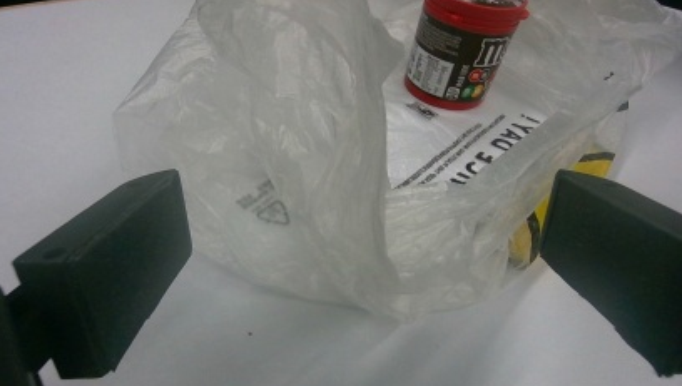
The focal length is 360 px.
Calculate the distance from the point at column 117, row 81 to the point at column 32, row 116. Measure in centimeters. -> Around 5.7 centimeters.
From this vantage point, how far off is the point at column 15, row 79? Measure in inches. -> Around 9.5 inches.
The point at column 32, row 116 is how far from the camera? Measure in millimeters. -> Around 217 millimeters.
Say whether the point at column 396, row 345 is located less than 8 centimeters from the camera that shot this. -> Nope.
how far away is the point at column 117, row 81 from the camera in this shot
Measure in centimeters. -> Around 25.4 centimeters.
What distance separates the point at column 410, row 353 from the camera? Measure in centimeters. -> Around 14.5 centimeters.
